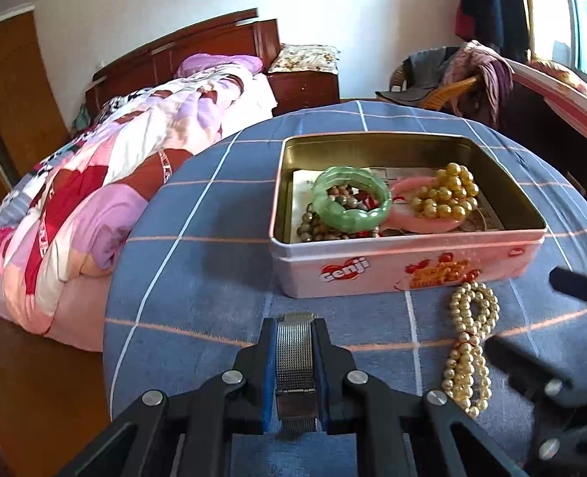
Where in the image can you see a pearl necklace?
[469,340]

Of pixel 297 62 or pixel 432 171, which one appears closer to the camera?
pixel 432 171

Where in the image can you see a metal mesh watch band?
(295, 357)

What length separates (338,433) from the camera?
0.198 ft

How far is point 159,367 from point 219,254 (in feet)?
0.327

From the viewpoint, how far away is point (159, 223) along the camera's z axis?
240 millimetres

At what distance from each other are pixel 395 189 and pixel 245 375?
0.656 feet

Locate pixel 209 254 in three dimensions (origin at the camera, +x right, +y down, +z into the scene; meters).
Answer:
(-0.067, 0.013, 0.202)

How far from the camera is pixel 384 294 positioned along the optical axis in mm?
161

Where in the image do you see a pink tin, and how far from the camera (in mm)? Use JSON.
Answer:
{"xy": [408, 264], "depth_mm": 142}

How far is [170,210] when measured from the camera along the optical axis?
0.252 metres

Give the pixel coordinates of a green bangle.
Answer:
(350,204)

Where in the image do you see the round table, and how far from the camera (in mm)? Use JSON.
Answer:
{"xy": [203, 272], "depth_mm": 188}

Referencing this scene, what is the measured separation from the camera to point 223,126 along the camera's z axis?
3.007 feet

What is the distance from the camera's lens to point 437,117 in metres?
0.362

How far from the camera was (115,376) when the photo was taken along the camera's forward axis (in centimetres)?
12.4

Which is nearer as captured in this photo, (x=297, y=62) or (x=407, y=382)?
(x=407, y=382)

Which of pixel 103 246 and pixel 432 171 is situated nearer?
pixel 432 171

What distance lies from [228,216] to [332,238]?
10.5cm

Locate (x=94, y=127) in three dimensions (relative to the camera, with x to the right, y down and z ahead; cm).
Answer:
(-159.8, -94.7, 153.9)

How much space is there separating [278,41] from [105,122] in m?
1.497

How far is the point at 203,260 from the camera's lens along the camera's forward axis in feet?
0.647
